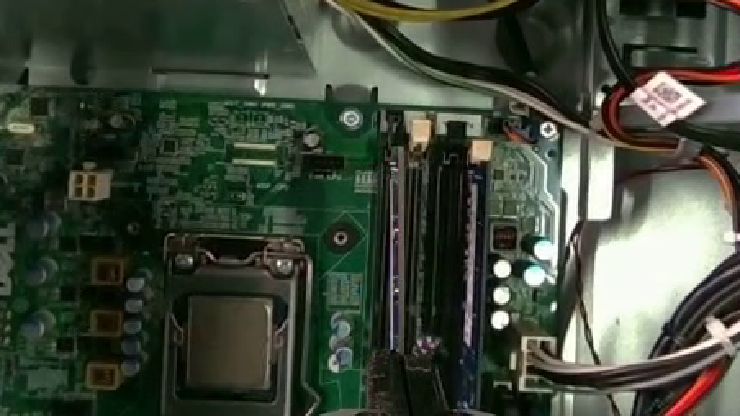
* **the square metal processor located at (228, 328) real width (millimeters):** 29
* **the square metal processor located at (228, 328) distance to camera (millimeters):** 228
